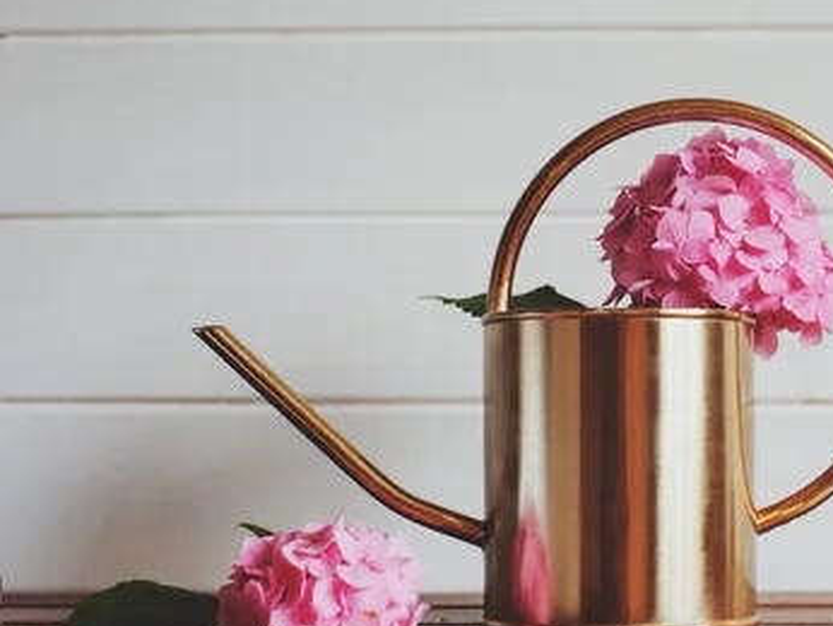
How much distance separates the camera from the surface at (1, 388) (cm)? -> Maybe 142 cm.
How far into the scene is the watering can handle @ (814, 157), counting from the camera (cm)? -> 119 cm.
I'd like the distance from the camera to the watering can spout @ (338, 441). Report lengths in cm. -> About 117 cm.
Estimate depth: the green leaf @ (518, 302). Report lengths in cm. -> I'd estimate 125 cm.
200 cm — is the surface at (343, 119) closer than that to the camera? Write 1 for yes and 0 for no. -> 1
